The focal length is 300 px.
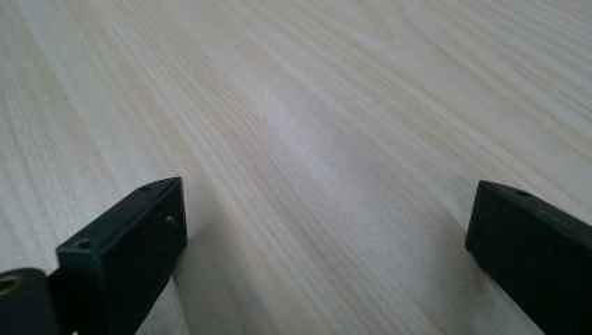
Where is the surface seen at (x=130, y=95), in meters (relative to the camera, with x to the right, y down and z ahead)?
(-0.070, -0.030, 0.127)

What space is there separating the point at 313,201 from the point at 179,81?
0.079m

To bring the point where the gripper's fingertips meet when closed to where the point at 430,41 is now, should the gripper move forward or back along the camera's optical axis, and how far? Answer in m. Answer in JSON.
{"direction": "forward", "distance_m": 0.028}

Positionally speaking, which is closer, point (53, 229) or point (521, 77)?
point (53, 229)

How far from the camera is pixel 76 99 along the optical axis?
0.127 meters

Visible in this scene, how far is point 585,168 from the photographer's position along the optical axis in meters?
0.110

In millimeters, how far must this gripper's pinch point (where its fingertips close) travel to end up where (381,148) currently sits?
27

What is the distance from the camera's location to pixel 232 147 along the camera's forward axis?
115mm

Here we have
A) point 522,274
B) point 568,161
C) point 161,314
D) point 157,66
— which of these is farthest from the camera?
point 157,66

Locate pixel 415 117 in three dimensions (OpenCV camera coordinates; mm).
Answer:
(48, -20, 121)

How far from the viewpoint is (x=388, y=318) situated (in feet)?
0.288

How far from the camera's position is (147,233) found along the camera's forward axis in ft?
0.204

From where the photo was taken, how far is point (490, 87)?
0.419ft

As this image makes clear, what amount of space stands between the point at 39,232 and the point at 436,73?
0.163 m

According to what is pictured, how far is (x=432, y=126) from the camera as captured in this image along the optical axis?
0.119 m

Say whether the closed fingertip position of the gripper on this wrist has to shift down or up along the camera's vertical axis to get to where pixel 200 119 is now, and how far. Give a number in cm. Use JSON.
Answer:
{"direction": "up", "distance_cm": 2.6}

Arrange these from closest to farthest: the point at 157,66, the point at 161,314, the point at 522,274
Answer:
the point at 522,274, the point at 161,314, the point at 157,66

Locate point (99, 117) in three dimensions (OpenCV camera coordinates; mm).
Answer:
(-79, -20, 122)

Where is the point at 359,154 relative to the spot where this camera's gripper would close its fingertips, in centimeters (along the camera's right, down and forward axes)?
(1.5, -1.1, 0.1)

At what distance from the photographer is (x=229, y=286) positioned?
0.092m

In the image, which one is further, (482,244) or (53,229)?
(53,229)

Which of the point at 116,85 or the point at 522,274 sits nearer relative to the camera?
the point at 522,274

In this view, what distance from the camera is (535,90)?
127mm

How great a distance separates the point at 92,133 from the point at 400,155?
11.9 cm

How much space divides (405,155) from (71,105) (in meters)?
0.136

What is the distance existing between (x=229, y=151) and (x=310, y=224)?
0.041 m
